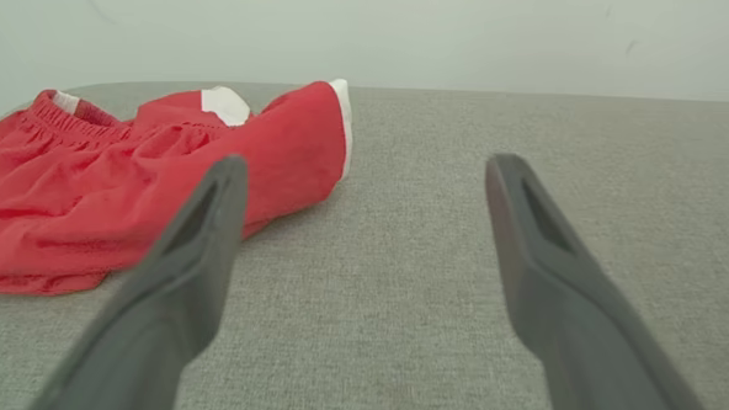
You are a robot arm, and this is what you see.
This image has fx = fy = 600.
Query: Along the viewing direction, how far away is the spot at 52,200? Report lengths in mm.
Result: 305 mm
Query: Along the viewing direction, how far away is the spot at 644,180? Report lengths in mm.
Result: 362 mm
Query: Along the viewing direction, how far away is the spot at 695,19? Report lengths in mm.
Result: 626 mm
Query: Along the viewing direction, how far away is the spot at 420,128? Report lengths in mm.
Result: 416 mm
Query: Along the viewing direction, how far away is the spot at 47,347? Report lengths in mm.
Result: 257 mm
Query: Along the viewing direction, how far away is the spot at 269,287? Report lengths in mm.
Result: 285 mm
